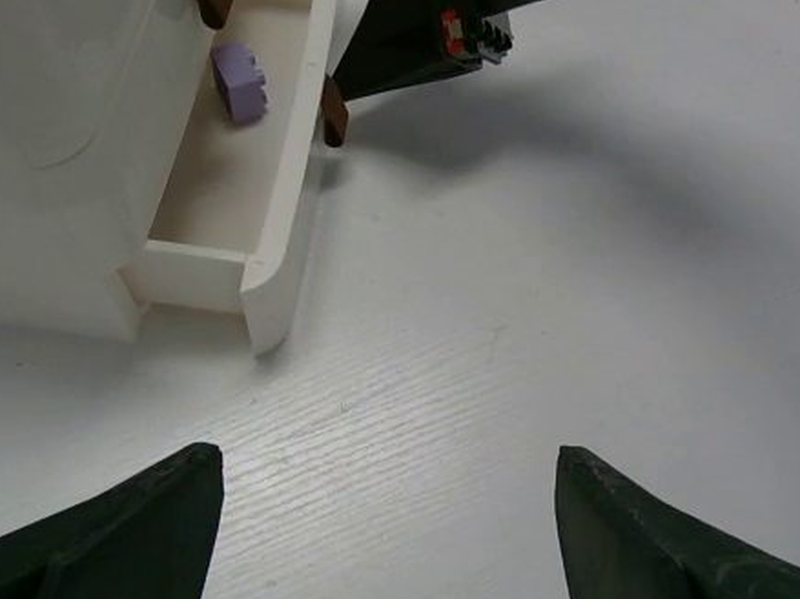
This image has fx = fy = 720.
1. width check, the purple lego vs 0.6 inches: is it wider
yes
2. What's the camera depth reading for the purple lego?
approximately 16.3 inches
